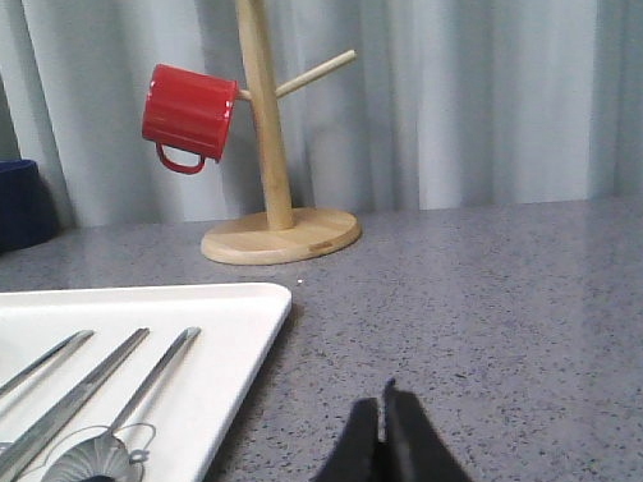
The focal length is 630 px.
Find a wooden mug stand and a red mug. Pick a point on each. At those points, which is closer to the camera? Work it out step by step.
Wooden mug stand: pixel (283, 234), depth ~ 57.8 cm
Red mug: pixel (189, 105), depth ~ 51.2 cm
Compare the depths: 51.2 < 57.8
Closer to the camera: red mug
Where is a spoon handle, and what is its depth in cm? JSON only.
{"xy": [189, 333], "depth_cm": 41.3}
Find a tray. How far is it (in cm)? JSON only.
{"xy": [180, 422], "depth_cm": 31.8}
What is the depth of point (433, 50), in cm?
61.1
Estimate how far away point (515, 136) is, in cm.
65.0
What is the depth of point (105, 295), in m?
0.470
